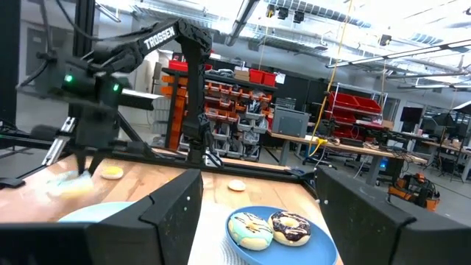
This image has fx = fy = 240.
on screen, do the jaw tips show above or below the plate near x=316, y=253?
above
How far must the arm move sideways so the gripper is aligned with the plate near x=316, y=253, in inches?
5.1 in right
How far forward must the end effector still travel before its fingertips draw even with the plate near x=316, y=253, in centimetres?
21.4 cm
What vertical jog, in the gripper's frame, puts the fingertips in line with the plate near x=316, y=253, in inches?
11.1 in down
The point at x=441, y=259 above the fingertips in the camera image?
no
